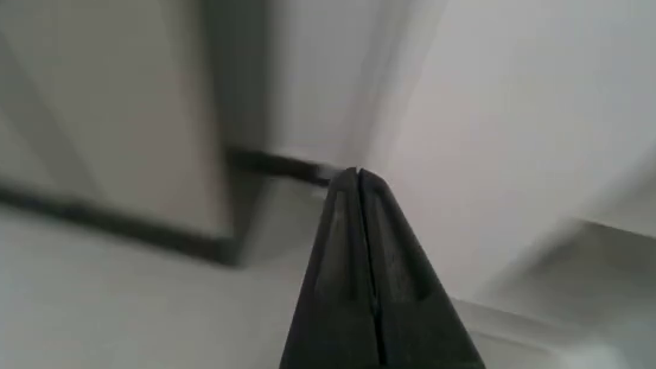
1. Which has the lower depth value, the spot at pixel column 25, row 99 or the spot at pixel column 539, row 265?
spot at pixel column 25, row 99
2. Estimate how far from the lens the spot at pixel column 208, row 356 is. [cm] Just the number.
72.2
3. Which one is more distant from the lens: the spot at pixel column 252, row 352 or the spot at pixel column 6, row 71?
spot at pixel column 252, row 352
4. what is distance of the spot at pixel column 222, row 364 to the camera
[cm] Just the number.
71.5
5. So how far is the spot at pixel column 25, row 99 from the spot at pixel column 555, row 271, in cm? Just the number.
87.4
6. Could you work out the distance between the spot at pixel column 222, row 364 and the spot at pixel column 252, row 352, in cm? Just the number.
5.8
